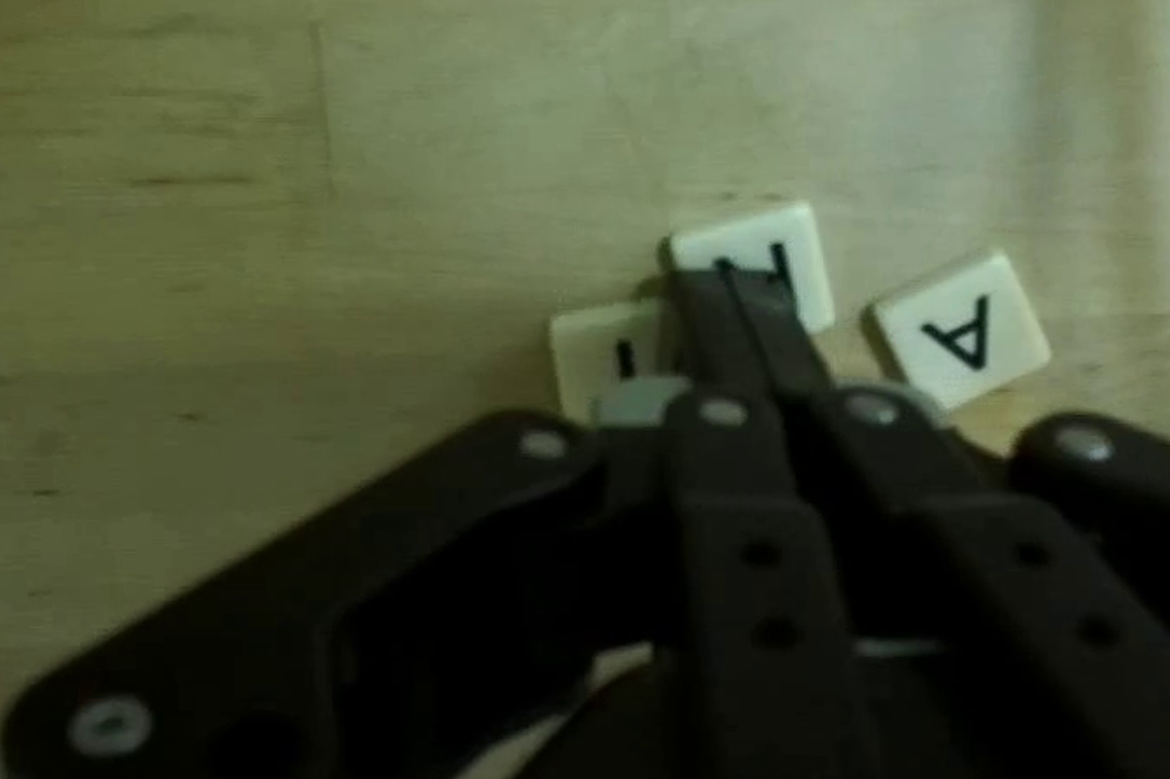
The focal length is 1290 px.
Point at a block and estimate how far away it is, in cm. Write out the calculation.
Pixel: (969, 326)
Edge pixels: (889, 366), (1030, 302)
Apparent size = sqrt((1030 - 889)**2 + (366 - 302)**2) = 155 px
Real size ~ 2.1 cm
Distance from the camera = focal length * real size / apparent size = 1290 * 2.1 / 155 = 17.5 cm
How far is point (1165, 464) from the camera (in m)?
0.117
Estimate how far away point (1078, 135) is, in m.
0.168
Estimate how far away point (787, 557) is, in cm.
9.7
